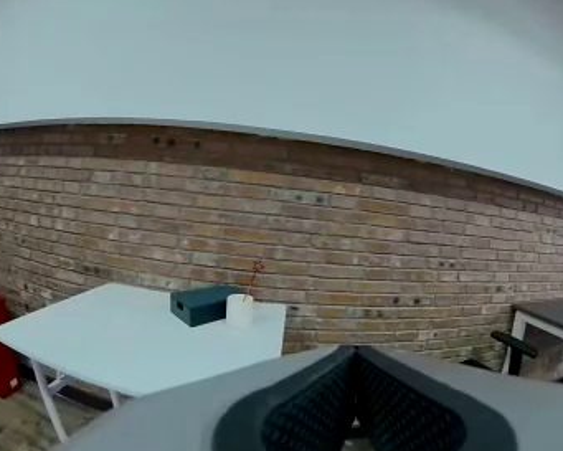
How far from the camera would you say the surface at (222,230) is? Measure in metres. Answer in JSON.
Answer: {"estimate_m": 1.030}
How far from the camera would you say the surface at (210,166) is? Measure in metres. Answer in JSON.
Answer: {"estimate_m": 1.027}
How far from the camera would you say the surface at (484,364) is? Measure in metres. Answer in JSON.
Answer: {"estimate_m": 0.974}
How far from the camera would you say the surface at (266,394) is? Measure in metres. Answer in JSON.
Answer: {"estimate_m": 0.066}
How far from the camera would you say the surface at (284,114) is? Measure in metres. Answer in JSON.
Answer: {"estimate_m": 0.867}
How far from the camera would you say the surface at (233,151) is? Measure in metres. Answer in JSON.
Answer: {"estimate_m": 1.020}
